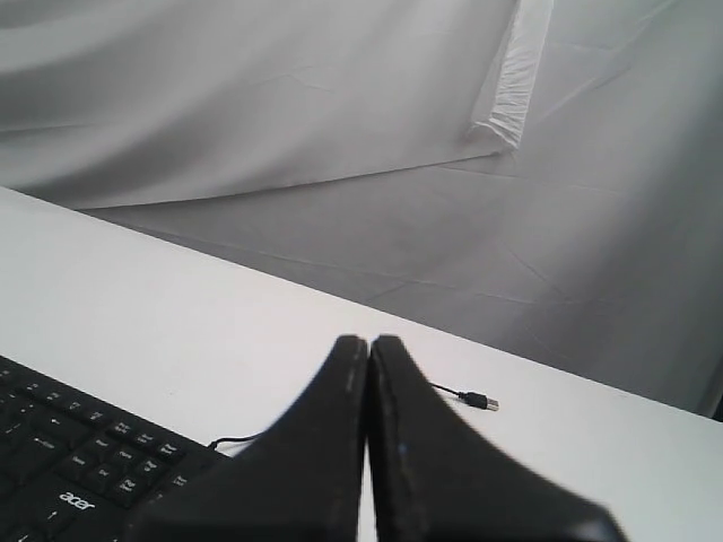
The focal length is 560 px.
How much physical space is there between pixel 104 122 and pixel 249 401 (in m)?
0.941

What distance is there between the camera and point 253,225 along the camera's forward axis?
1.244 m

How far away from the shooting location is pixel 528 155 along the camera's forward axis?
43.14 inches

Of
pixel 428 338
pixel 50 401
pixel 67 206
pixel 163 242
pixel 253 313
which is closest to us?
pixel 50 401

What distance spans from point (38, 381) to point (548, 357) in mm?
1020

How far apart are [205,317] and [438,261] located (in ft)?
2.171

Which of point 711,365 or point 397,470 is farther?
point 711,365

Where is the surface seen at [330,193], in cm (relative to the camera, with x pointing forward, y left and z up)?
(118.6, 6.4, 11.7)

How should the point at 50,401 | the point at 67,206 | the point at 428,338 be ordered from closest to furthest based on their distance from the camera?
the point at 50,401 < the point at 428,338 < the point at 67,206

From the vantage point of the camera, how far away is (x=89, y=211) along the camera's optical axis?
4.296 ft

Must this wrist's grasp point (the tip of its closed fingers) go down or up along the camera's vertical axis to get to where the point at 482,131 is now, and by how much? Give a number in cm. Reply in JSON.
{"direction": "up", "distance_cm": 26.3}

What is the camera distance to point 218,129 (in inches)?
46.39

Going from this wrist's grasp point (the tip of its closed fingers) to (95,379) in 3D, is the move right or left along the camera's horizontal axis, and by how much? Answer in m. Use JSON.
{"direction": "left", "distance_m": 0.225}

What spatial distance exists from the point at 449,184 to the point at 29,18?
0.932 meters

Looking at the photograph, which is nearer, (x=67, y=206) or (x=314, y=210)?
(x=314, y=210)

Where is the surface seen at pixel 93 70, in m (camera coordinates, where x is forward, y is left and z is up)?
(1.176, 0.559, 0.372)

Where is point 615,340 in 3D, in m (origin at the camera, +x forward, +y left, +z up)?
(1.170, -0.531, -0.192)

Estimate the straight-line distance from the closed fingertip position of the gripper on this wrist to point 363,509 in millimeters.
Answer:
328

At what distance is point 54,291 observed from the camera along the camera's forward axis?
0.593 meters

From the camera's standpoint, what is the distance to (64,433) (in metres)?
0.375

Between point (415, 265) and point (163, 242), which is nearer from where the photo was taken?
point (163, 242)

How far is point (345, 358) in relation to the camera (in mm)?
101

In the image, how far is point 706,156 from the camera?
1.043 m

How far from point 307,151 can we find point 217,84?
22.8cm

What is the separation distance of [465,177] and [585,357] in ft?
1.517

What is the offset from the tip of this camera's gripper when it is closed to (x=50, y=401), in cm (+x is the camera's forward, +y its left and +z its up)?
(28.0, 22.2, -7.5)

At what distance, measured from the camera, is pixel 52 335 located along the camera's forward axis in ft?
1.703
